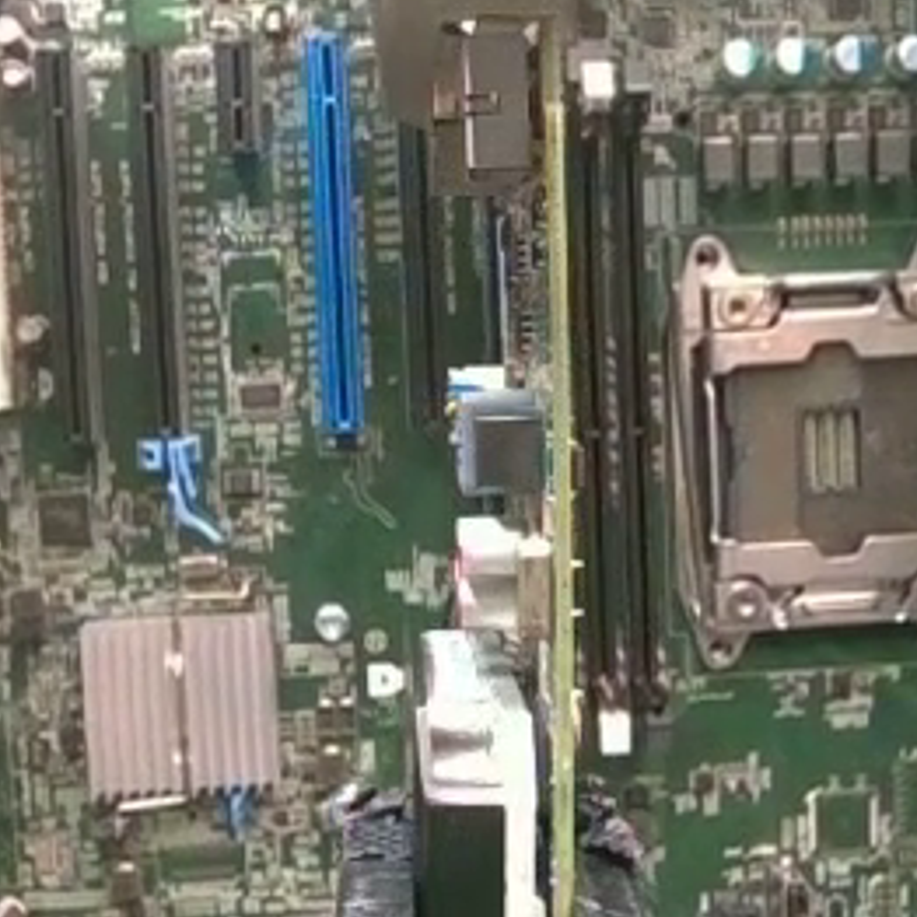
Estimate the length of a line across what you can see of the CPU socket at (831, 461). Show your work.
Real size: about 8.3 cm
Edges: (822, 276), (839, 625)
Size in pixels = sqrt((839 - 822)^2 + (625 - 276)^2) = 349 px
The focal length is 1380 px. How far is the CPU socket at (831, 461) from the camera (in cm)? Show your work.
Depth = focal length * real size / size in pixels = 1380 * 8.3 / 349 = 32.8 cm
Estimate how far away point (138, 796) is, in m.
0.327
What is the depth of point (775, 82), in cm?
32.3
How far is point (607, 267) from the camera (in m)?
0.323
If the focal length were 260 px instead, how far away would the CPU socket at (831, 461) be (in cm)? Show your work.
Depth = focal length * real size / size in pixels = 260 * 8.3 / 349 = 6.2 cm
